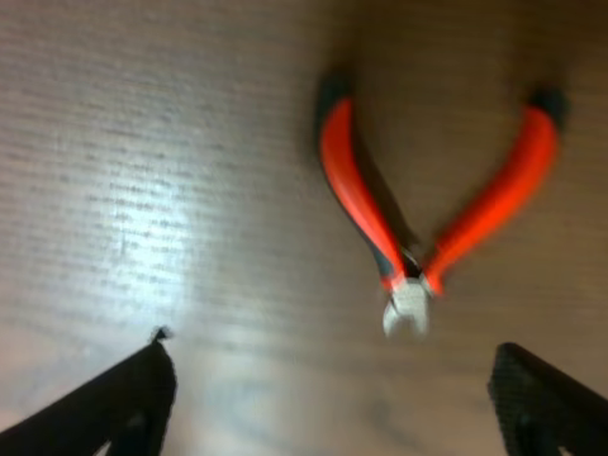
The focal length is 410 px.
Need depth of point (426, 129) from the camera. Reply in plain English.
Roughly 142 mm from the viewpoint.
Is it point (366, 117) or point (293, 365) that's closer to the camera? Reply in plain English.
Point (366, 117), I think.
What's the range from the camera to point (314, 119)? Reply in plain English.
Approximately 142 mm.
